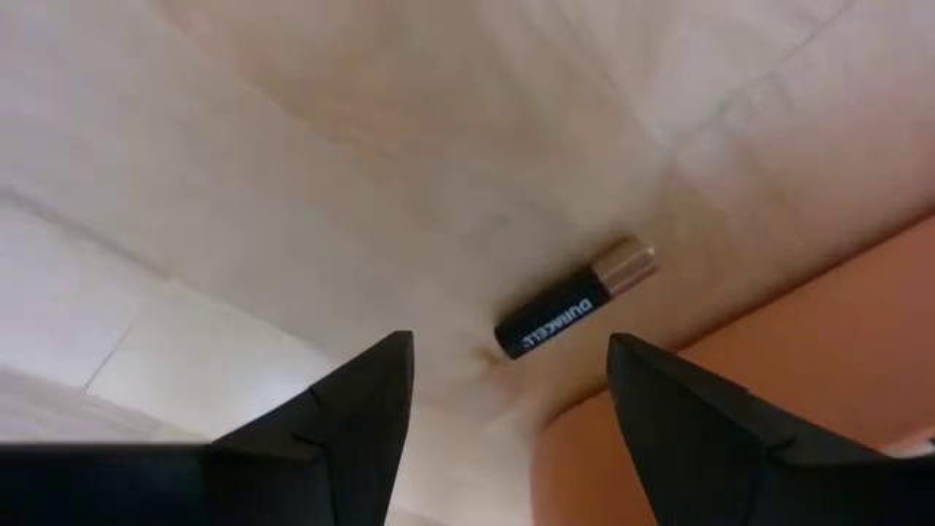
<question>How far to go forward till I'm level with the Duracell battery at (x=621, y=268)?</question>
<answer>0.9 cm</answer>
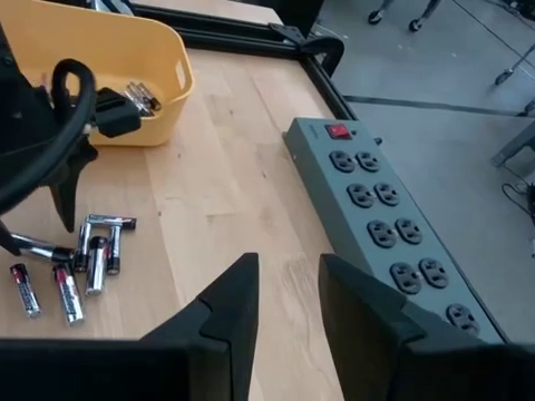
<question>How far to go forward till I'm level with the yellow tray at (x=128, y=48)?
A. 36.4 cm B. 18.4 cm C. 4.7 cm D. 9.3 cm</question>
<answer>A</answer>
